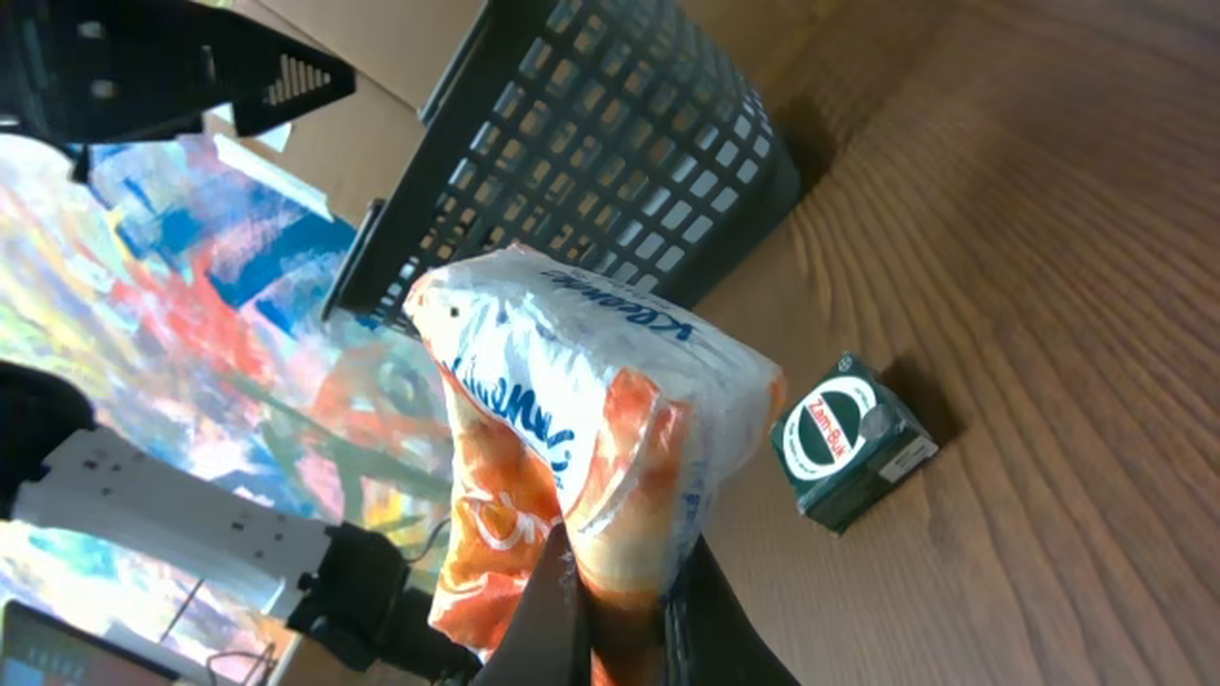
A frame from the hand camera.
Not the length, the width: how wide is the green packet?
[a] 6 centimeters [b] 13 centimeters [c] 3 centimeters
[a]
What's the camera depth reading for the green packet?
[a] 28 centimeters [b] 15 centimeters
[a]
